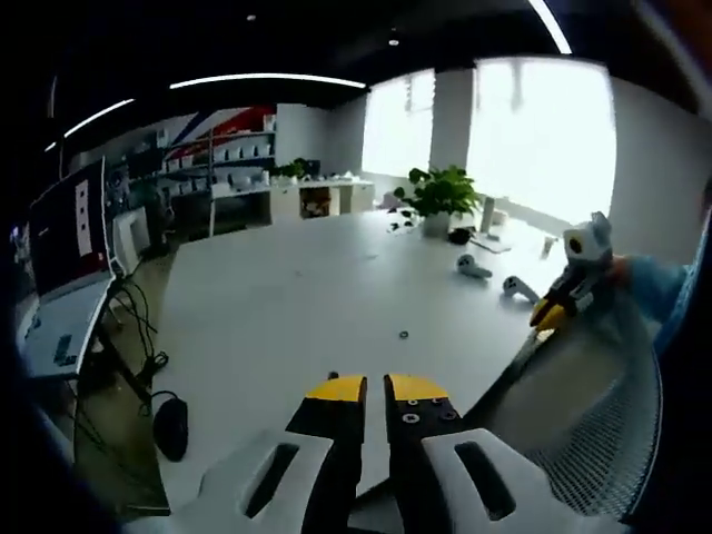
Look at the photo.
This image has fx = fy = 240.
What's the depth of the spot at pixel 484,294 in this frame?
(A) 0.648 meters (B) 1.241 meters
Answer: (A)
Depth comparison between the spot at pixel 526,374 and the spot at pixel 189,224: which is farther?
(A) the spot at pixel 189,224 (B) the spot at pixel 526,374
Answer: (A)
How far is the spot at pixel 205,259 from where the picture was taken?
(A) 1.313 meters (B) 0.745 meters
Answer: (B)
